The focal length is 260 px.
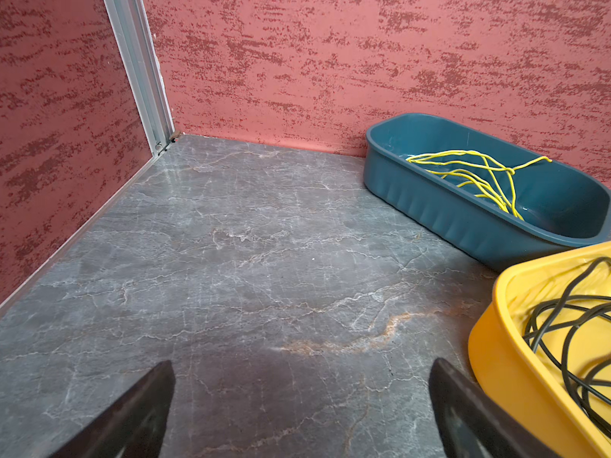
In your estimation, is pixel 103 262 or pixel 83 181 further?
pixel 83 181

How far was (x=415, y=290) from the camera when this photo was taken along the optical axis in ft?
0.797

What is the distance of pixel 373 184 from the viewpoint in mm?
334

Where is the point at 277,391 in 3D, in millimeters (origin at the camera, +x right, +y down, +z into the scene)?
(-20, 104, 177)

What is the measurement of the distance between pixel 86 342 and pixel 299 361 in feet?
0.515

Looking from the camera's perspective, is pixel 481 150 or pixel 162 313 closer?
pixel 162 313

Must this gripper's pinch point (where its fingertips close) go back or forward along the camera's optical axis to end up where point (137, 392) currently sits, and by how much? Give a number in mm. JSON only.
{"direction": "back", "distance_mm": 18}

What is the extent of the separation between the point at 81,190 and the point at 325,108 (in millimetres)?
352

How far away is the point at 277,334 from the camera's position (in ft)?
0.670

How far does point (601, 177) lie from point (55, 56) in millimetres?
782

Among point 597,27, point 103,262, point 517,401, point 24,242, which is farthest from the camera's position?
point 597,27

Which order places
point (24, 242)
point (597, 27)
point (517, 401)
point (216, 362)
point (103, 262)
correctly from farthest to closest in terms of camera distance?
1. point (597, 27)
2. point (24, 242)
3. point (103, 262)
4. point (216, 362)
5. point (517, 401)

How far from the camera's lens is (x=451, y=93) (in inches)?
14.76

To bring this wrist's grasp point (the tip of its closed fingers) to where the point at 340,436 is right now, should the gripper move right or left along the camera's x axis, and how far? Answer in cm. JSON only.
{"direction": "right", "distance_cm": 2.4}

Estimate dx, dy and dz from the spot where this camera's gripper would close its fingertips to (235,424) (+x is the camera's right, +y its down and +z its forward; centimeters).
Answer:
(-4.1, 6.5, 6.8)

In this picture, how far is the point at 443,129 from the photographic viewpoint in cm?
38.2

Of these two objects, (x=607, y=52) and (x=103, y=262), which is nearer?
(x=103, y=262)

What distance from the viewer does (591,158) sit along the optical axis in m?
0.417

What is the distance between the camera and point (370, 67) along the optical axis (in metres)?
0.364

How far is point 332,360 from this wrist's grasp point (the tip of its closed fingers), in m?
0.111

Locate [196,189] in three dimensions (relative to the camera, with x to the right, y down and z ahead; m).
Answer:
(-0.138, -0.046, 0.323)

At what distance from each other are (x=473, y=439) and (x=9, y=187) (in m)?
0.384

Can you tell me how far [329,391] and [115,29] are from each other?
0.471 metres

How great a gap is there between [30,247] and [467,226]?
45.4cm

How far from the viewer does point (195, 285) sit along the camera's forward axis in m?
0.229

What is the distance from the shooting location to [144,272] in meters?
0.233

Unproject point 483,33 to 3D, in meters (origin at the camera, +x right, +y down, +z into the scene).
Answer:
(0.225, -0.232, 0.328)
